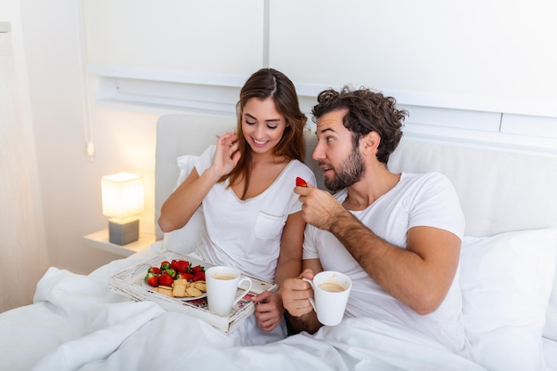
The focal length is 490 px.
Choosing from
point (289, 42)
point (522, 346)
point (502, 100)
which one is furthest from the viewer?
point (289, 42)

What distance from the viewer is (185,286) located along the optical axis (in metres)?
1.41

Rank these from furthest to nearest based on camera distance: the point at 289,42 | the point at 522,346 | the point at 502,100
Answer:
the point at 289,42 > the point at 502,100 > the point at 522,346

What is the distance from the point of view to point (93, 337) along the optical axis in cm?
119

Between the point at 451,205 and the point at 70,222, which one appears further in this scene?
the point at 70,222

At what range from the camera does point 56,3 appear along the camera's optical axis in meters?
2.53

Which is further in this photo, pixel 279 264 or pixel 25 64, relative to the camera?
pixel 25 64

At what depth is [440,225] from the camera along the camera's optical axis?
52.1 inches

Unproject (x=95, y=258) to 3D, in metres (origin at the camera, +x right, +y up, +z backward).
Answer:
(-1.06, -0.42, -2.85)

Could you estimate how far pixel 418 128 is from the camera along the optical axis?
182 cm

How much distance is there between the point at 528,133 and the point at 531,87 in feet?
0.51

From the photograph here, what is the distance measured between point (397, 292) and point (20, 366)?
95 cm

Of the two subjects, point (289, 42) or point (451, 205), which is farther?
point (289, 42)

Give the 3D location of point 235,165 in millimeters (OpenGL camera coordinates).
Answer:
(-155, 70, -1767)

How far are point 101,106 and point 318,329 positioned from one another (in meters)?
1.74

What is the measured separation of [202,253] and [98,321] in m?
0.55

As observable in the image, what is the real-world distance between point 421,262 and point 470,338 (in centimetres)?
31

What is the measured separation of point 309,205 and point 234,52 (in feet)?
3.20

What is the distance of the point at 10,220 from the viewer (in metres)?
2.23

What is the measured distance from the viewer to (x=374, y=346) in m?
1.24

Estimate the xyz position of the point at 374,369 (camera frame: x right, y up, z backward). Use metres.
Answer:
(0.23, -0.44, -1.17)

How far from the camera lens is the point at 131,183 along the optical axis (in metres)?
2.42

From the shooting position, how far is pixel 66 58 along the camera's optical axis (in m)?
2.59
